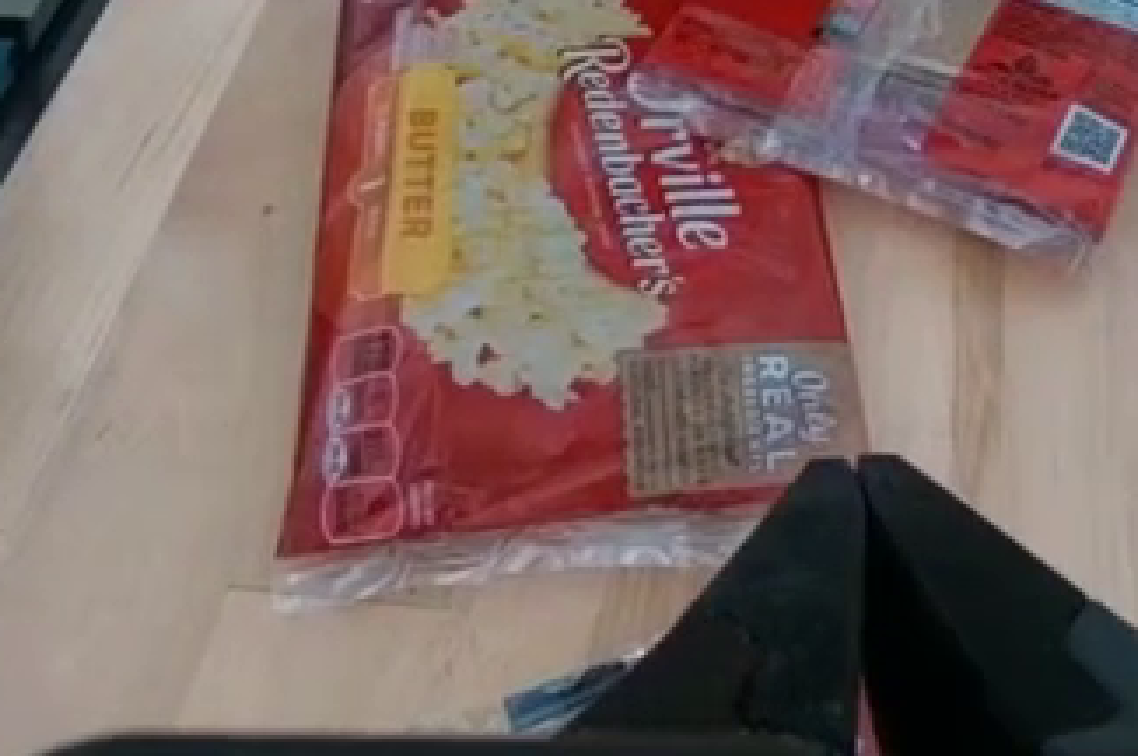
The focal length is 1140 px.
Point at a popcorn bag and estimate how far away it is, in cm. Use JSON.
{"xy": [579, 376], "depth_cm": 20.9}
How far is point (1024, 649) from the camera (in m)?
0.07
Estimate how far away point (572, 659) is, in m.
0.19
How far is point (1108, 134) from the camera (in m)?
0.23
